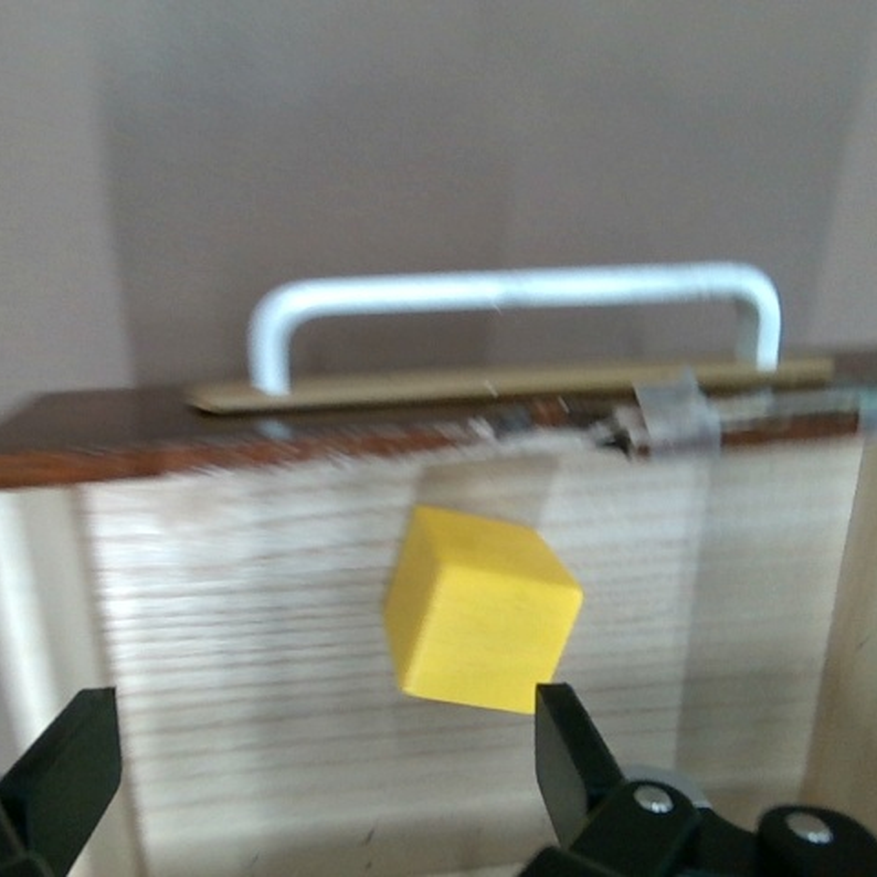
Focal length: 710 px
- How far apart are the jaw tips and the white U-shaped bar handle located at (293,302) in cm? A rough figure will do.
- About 11 cm.
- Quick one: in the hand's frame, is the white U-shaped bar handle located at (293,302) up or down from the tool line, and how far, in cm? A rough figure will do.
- 9 cm up.
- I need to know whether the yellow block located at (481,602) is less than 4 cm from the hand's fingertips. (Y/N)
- N.
